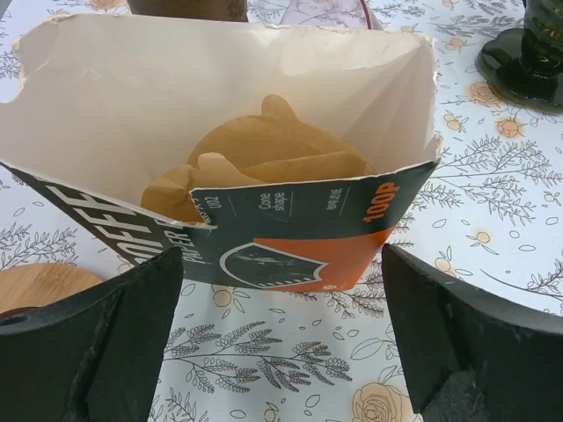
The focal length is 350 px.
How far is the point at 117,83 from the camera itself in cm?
13.4

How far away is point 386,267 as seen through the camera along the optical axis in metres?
0.144

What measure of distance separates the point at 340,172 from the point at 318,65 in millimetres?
45

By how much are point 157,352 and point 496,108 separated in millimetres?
306

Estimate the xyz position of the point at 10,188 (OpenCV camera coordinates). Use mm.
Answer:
(-190, -16, 235)

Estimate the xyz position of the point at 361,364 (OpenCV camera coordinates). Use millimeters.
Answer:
(41, 84, 189)

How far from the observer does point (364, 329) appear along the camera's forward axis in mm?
198

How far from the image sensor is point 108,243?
146mm

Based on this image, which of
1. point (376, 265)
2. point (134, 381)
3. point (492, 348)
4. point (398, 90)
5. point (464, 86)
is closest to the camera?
point (492, 348)

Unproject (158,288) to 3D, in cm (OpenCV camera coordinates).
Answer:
(-4.5, 2.7, 12.0)

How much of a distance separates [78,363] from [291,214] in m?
0.067

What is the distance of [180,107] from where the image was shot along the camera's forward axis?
144 mm

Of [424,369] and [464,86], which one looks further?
[464,86]

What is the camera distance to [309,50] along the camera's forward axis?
12.9 centimetres

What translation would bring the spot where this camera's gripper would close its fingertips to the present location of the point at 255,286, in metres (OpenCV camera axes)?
(-0.016, 0.022, 0.044)

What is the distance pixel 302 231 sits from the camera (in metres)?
0.121

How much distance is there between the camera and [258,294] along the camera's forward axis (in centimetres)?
20.6

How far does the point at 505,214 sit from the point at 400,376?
0.444 ft

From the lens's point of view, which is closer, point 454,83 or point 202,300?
point 202,300

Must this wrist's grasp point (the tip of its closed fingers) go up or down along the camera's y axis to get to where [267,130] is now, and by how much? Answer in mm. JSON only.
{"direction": "up", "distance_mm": 52}

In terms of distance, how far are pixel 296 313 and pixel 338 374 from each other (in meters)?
0.040

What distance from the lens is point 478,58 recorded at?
1.024 ft

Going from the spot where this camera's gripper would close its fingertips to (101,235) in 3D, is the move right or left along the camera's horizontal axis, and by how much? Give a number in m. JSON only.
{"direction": "left", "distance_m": 0.072}

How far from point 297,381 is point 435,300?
115 mm

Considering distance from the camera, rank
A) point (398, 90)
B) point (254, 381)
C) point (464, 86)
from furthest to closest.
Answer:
1. point (464, 86)
2. point (254, 381)
3. point (398, 90)

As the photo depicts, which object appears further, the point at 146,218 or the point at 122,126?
the point at 122,126

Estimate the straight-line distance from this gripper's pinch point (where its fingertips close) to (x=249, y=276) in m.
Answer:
0.034
